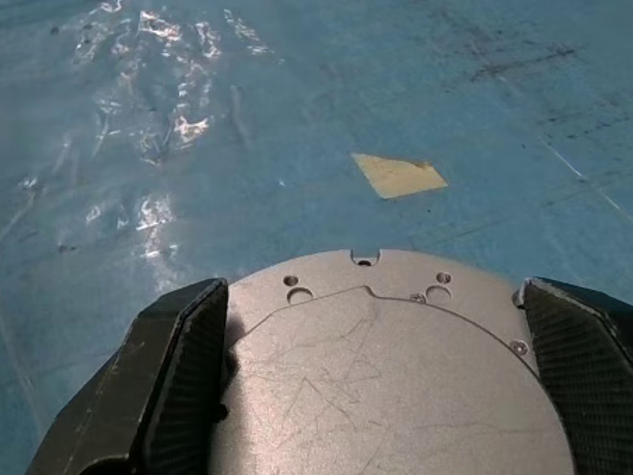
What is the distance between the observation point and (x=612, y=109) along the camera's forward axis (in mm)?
219

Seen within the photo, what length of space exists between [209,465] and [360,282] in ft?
0.151

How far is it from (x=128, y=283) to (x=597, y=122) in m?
0.181

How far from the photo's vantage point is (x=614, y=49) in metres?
0.252

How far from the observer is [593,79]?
23.6 centimetres

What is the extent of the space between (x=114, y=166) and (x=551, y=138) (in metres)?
0.164

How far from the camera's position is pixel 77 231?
0.602 ft

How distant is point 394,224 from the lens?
17.9 cm

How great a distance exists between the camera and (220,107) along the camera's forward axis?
234 mm

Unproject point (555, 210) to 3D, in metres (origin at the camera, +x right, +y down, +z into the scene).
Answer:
(0.078, -0.009, 0.180)

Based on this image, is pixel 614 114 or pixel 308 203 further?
pixel 614 114

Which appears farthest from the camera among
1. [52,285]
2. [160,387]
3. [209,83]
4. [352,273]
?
[209,83]

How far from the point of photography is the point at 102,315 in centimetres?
15.7

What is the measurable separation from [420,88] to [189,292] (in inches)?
6.78

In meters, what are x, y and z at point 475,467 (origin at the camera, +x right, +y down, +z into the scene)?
(0.022, 0.032, 0.077)

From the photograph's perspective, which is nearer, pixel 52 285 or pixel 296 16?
pixel 52 285

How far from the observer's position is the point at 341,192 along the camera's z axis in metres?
0.192

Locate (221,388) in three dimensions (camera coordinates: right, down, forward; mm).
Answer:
(-16, 25, 91)

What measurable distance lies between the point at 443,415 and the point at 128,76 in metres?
0.226

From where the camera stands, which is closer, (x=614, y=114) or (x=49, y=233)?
(x=49, y=233)

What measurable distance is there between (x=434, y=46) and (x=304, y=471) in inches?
9.01

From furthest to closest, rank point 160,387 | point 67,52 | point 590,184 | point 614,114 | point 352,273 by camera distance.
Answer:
point 67,52 → point 614,114 → point 590,184 → point 352,273 → point 160,387

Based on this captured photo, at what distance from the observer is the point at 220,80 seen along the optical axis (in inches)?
9.78
